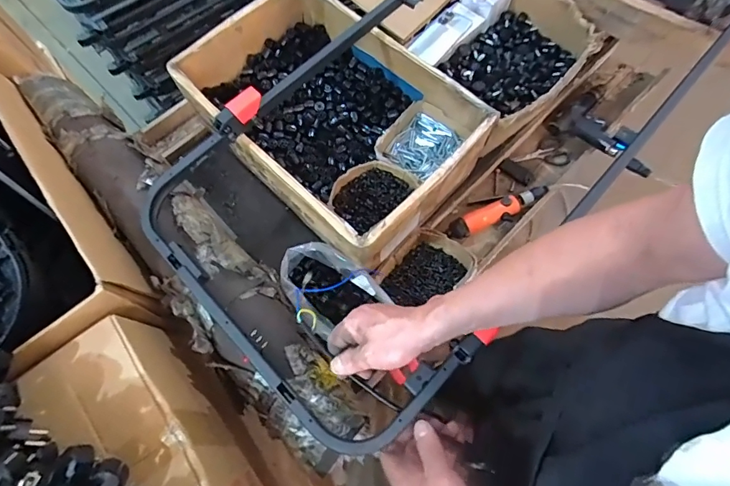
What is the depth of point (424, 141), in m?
0.832
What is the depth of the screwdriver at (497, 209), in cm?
88.0
